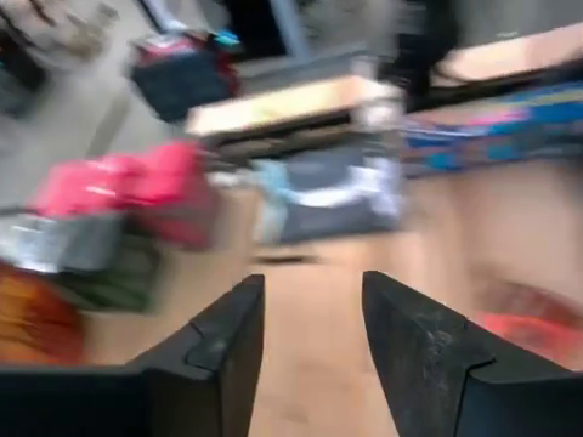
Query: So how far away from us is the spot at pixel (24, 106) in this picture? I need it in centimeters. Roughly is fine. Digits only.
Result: 314
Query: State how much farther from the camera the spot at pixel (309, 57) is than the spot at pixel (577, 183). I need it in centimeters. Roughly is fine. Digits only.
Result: 169
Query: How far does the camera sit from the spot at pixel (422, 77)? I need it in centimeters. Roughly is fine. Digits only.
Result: 49
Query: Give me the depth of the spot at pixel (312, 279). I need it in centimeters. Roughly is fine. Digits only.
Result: 48
